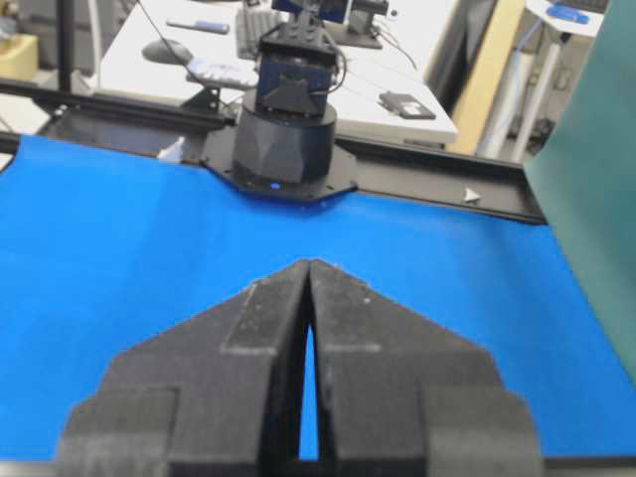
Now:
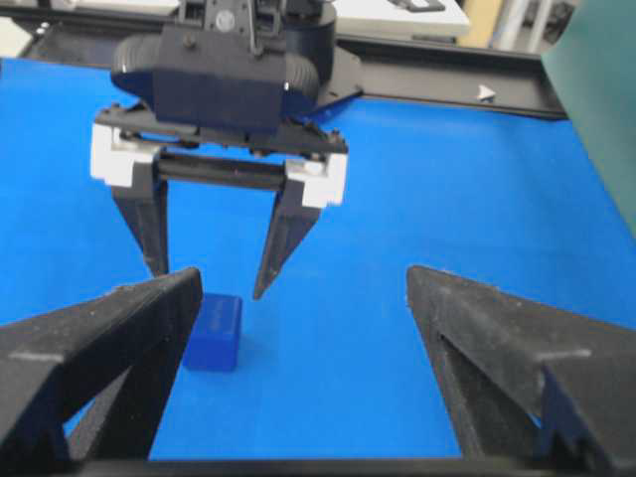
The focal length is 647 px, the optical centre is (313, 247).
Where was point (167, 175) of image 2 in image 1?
moved
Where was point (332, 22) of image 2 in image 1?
[332, 122]
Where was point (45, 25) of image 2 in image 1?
[63, 107]
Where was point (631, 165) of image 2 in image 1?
[604, 270]
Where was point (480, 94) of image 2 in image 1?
[466, 197]
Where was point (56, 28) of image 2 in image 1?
[72, 111]
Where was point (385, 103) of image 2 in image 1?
[377, 199]
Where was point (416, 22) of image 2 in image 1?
[408, 128]
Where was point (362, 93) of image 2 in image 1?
[356, 189]
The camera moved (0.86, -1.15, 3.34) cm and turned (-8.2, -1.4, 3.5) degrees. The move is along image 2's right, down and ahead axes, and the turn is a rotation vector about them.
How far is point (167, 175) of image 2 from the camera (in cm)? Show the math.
Same point in image 1: it moved, so can't triangulate
Depth by eye ≈ 33.3 cm
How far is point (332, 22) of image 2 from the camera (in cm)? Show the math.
Same point in image 1: (332, 122)
Lens distortion: small
With the camera's turn undone = (332, 122) rotated by (8.2, 1.4, -3.5) degrees = (338, 21)
Shift in x = 338 - 332 = 6 px, too small to triangulate
Depth by eye ≈ 72.5 cm
